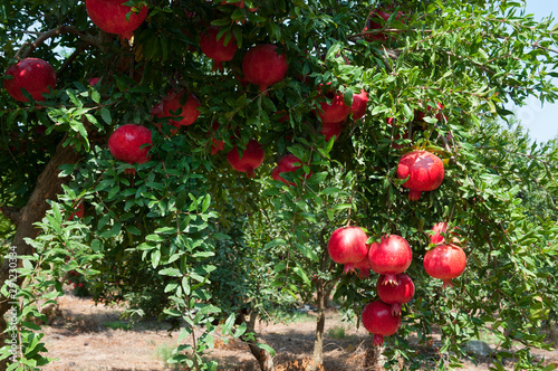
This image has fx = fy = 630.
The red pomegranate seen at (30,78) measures 9.5 cm across.
